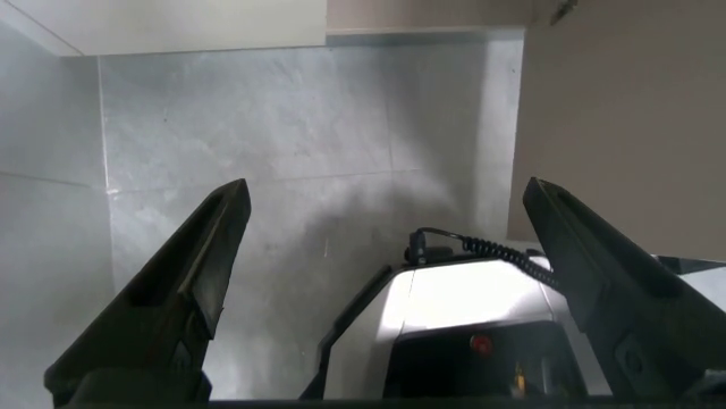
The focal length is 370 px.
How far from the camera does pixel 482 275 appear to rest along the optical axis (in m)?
0.51

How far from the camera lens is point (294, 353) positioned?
0.72 meters

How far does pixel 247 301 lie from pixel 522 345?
48.4 centimetres

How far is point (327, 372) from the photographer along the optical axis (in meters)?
0.49

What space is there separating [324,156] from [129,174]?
1.179ft

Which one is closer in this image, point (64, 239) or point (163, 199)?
point (64, 239)

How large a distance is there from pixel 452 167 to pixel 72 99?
0.68m

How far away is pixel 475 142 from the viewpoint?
770 mm

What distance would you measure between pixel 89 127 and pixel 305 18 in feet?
1.39

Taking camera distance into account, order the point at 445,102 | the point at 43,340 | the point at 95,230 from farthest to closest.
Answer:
the point at 445,102, the point at 95,230, the point at 43,340

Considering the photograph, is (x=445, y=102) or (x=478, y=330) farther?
(x=445, y=102)

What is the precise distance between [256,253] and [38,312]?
324mm

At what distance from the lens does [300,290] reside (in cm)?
71.9

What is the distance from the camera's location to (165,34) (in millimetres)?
511

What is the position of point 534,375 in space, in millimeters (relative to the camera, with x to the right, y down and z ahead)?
(245, 237, 515)

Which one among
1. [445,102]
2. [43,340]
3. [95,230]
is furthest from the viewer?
[445,102]

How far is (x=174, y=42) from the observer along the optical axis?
53.2cm

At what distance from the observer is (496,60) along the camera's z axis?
77.1 cm

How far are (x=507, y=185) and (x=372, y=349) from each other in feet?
1.54

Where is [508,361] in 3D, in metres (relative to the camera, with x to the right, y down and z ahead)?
(0.207, 0.217, 0.514)

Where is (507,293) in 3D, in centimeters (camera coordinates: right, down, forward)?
(20.6, 12.2, 51.9)

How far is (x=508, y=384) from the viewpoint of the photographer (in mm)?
510

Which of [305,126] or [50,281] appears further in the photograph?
[305,126]
